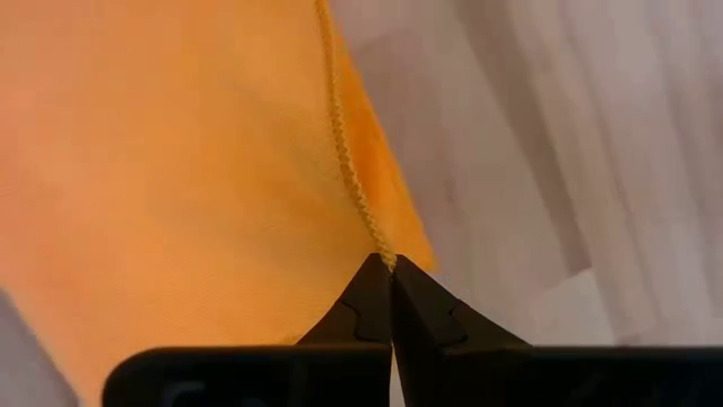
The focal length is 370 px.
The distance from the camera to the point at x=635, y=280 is 7.8 inches.
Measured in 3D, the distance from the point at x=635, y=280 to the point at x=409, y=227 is 5.2 inches.
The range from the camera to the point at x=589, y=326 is 7.9 inches.
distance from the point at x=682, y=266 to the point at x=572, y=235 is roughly 2.7 inches
